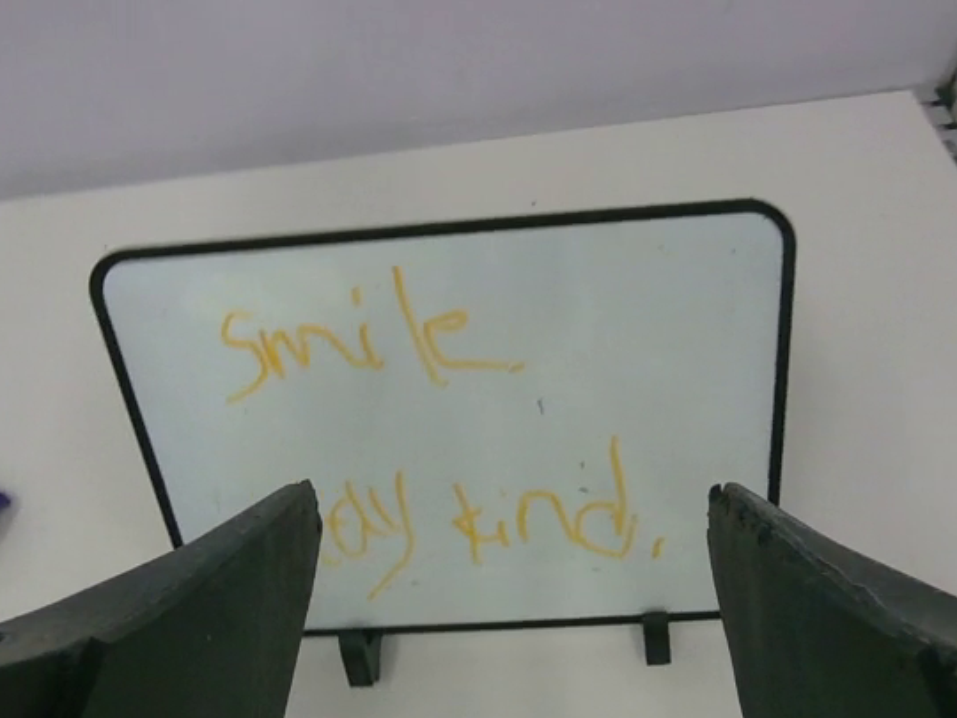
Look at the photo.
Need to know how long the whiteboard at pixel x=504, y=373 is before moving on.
around 297 mm

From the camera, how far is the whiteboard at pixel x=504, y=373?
around 338 mm

